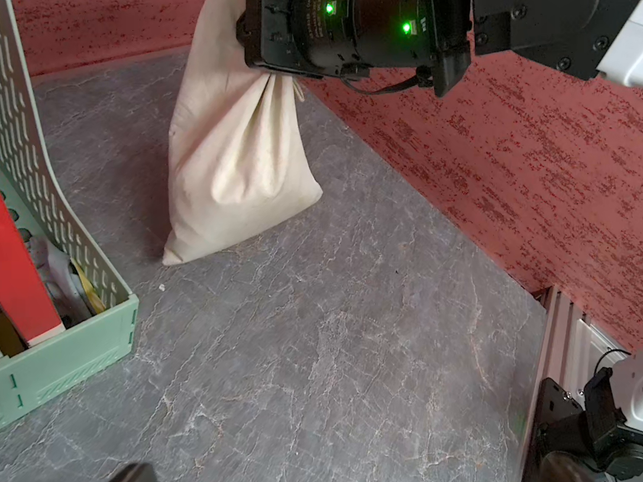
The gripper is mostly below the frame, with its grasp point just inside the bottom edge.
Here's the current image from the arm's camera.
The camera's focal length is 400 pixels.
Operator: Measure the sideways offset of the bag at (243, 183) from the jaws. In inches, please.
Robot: 3.4 inches left
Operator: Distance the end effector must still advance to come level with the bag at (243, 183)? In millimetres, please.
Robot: 261 millimetres
